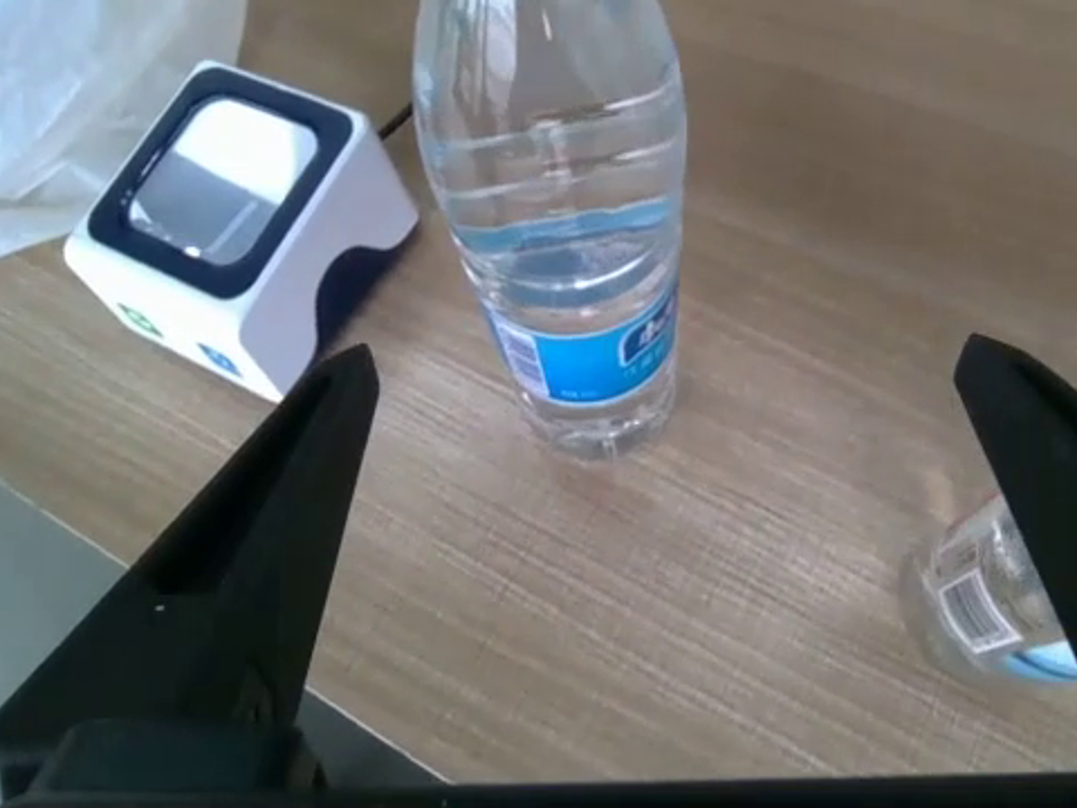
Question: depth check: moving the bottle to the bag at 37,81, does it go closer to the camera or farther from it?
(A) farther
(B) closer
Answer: A

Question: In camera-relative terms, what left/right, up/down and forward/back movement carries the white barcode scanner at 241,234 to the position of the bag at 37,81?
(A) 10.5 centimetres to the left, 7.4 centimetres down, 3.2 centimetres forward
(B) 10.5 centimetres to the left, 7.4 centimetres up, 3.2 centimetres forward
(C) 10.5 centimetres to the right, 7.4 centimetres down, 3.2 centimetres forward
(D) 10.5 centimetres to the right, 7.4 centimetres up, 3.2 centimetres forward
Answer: B

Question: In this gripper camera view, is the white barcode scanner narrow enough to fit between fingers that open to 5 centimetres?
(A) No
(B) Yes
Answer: A

